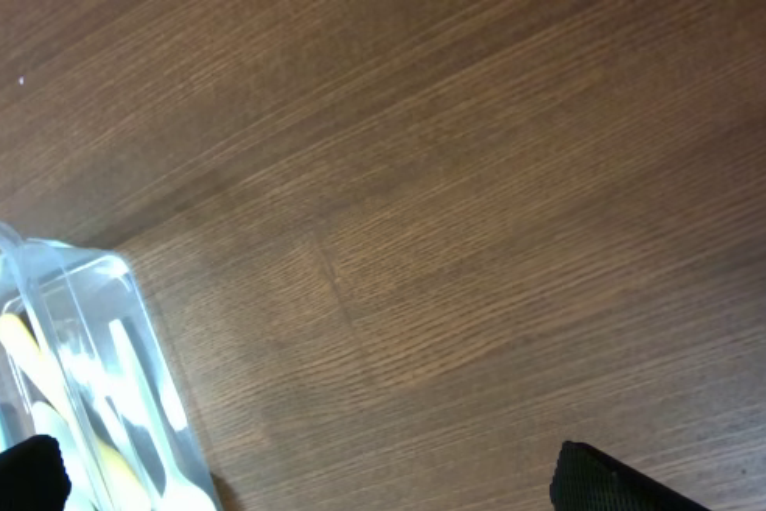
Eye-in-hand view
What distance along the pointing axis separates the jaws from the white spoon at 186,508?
0.143 m.
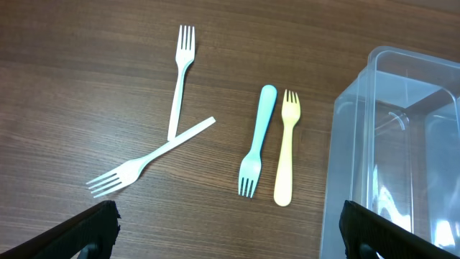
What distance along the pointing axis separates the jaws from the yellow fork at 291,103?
0.236 m.
